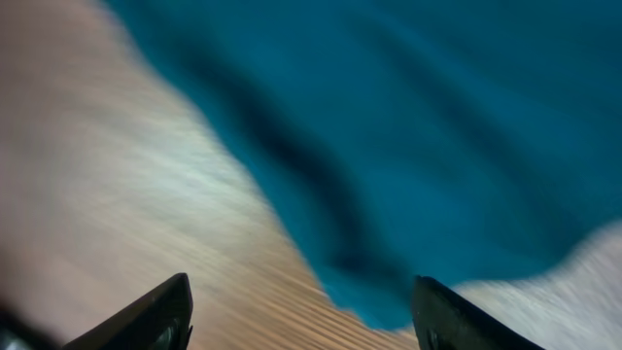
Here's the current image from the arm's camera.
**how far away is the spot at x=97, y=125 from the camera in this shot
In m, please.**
approx. 0.172 meters

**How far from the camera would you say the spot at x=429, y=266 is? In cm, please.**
approx. 13.7 centimeters

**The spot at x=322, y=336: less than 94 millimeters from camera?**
no

